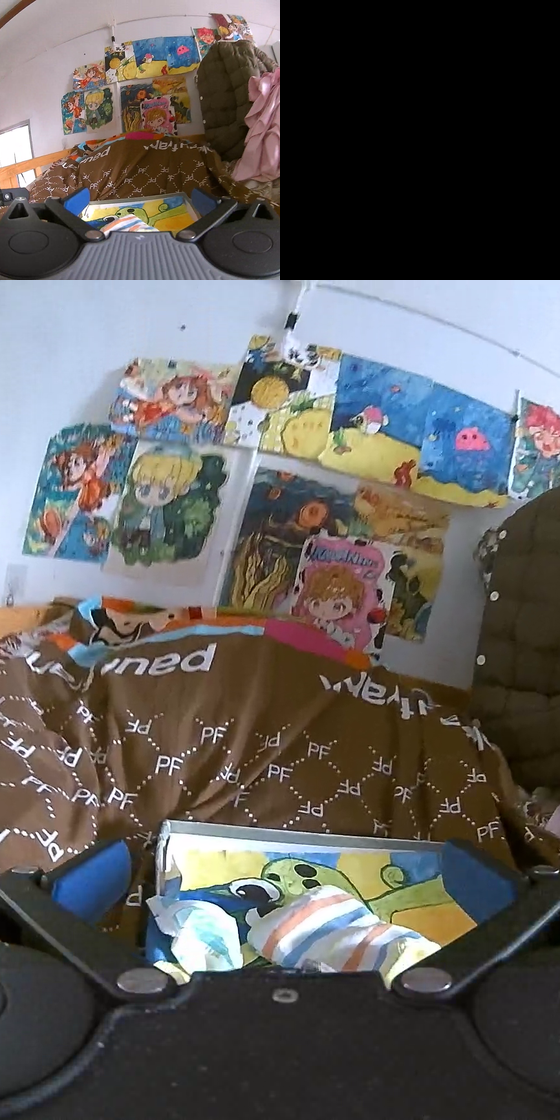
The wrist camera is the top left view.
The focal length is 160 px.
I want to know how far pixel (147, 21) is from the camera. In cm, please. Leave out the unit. 114.2
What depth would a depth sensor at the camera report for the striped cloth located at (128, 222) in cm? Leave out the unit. 39.2
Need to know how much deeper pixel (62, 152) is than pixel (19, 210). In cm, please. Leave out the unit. 96.4
